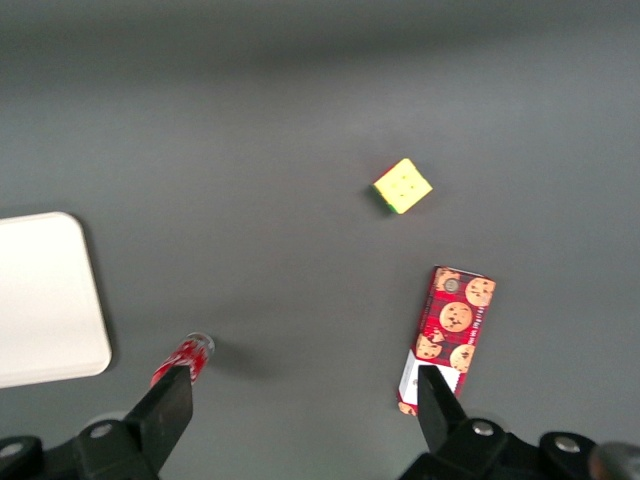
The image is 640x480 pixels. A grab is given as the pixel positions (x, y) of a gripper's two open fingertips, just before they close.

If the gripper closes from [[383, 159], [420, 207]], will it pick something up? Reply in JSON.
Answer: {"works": true}

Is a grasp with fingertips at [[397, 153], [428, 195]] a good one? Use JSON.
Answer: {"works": true}

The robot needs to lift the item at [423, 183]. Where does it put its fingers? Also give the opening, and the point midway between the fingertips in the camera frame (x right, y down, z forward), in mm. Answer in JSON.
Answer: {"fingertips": [[377, 203], [420, 168]], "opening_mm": 79, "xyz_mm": [107, -79, 561]}

